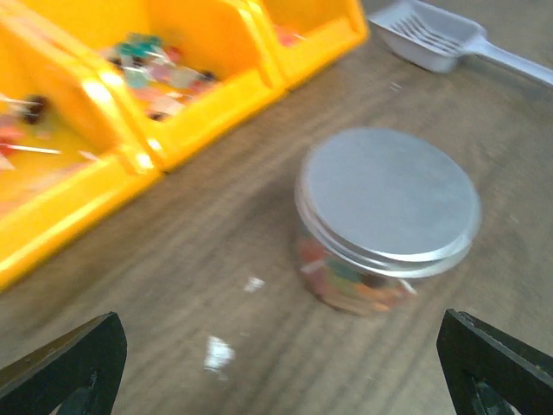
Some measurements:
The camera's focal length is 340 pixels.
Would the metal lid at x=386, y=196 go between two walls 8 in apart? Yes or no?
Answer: Yes.
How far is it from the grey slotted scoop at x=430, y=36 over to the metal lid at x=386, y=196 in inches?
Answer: 12.6 in.
